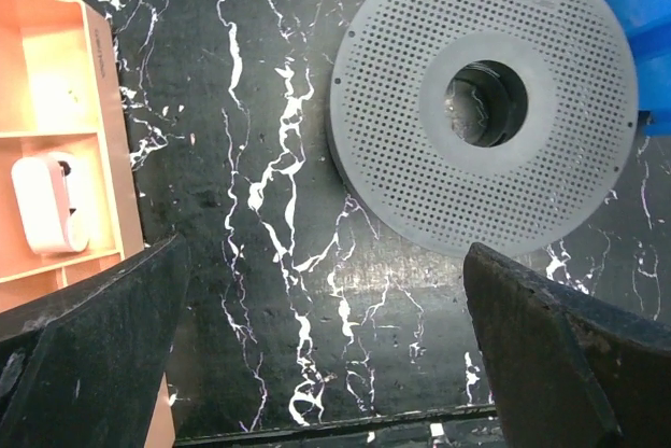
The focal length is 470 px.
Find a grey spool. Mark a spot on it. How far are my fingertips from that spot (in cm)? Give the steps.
Where the fingertips would meet: at (322, 249), depth ~ 14.9 cm
Grey spool: at (485, 1), depth ~ 28.7 cm
Forward = object depth - fingertip depth = 28.7 - 14.9 = 13.8 cm
Right of the fingertips ~ 9.9 cm
Down from the fingertips ~ -13.7 cm
Distance = sqrt(forward**2 + right**2 + down**2) = sqrt(13.8**2 + 9.9**2 + (-13.7)**2) = 21.8 cm
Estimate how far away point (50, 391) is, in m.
0.08
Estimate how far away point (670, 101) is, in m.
0.31
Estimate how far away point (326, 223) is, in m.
0.36
